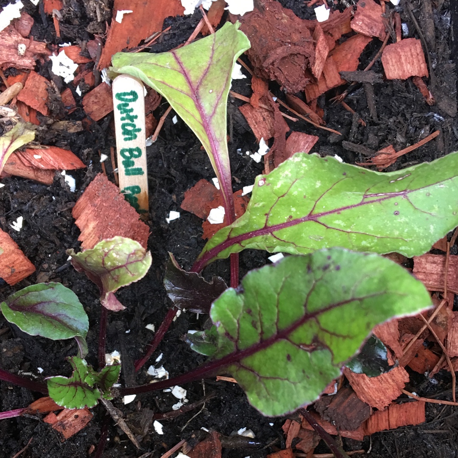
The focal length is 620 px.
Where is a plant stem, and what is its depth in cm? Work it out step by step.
Position in the image: (157, 337)
Opposite edges: (136, 371), (176, 307)
Size in the image = sqrt((176 - 136)^2 + (371 - 307)^2) = 75 px
Actual size ≈ 2.7 cm
Distance = focal length * actual size / size in the image = 620 * 2.7 / 75 = 22.3 cm
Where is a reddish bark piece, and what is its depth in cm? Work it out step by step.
Position in the image: (106, 215)
Opposite edges: (79, 197), (146, 242)
Size in the image = sqrt((146 - 79)^2 + (242 - 197)^2) = 81 px
Actual size ≈ 2.9 cm
Distance = focal length * actual size / size in the image = 620 * 2.9 / 81 = 22.2 cm
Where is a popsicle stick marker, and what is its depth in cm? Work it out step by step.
Position in the image: (131, 141)
Opposite edges: (126, 74), (143, 219)
Size in the image = sqrt((143 - 126)^2 + (219 - 74)^2) = 146 px
Actual size ≈ 5.5 cm
Distance = focal length * actual size / size in the image = 620 * 5.5 / 146 = 23.4 cm
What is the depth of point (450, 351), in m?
0.229
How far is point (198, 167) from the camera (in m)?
0.241
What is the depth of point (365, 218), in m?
0.203
